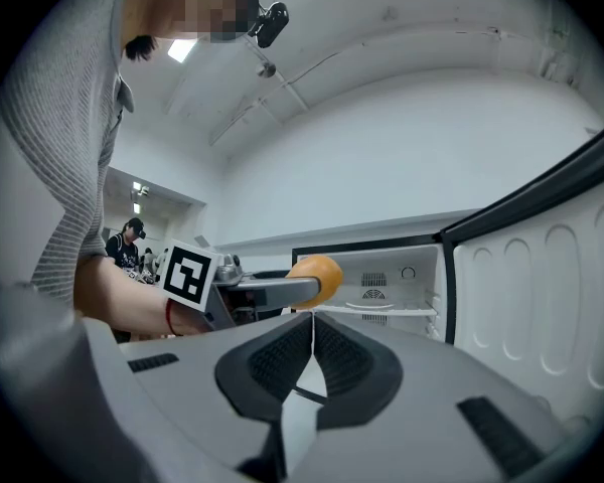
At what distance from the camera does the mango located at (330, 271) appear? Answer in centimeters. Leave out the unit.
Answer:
19.3
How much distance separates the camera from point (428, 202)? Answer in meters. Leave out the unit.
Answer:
0.766
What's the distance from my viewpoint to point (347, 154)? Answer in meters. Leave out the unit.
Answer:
1.148
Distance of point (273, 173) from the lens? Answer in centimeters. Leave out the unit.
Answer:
168.8
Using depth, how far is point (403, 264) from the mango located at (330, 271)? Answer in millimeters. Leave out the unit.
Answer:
417
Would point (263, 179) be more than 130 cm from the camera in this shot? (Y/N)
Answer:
Y
